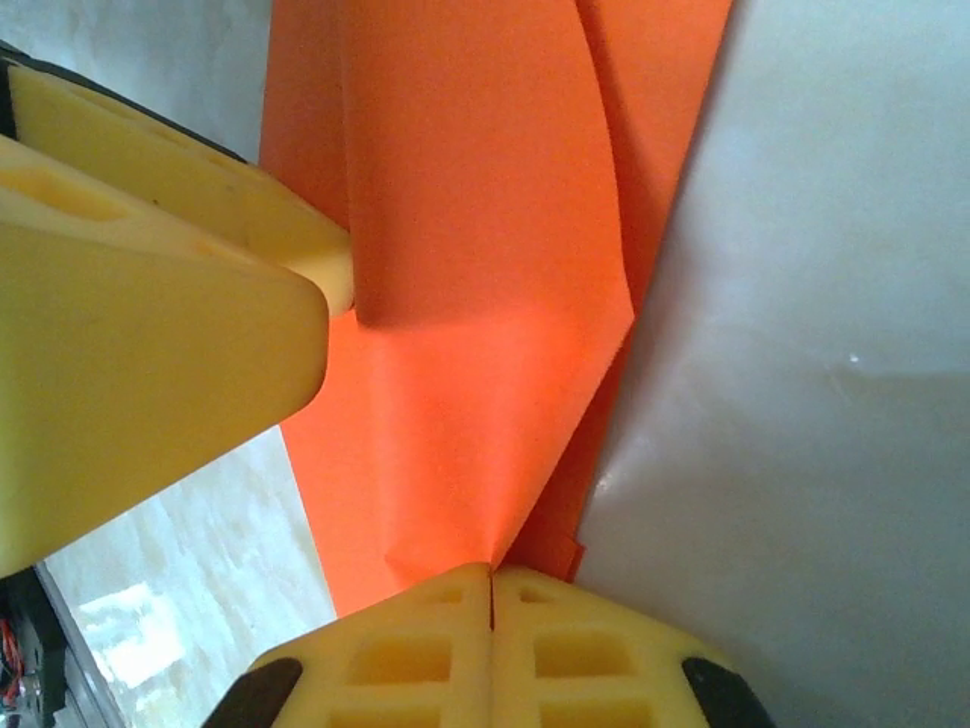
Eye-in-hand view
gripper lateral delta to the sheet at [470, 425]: 3mm left
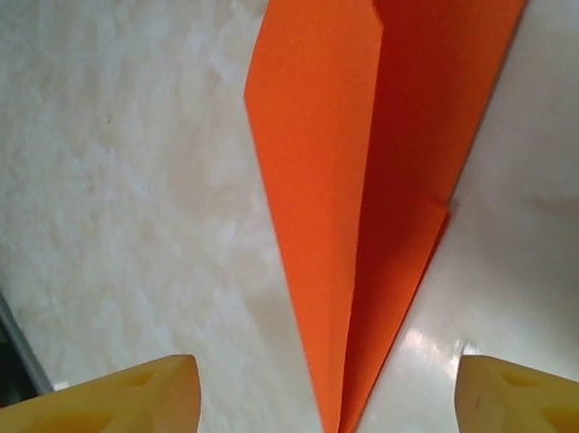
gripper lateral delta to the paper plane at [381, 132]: 16mm right
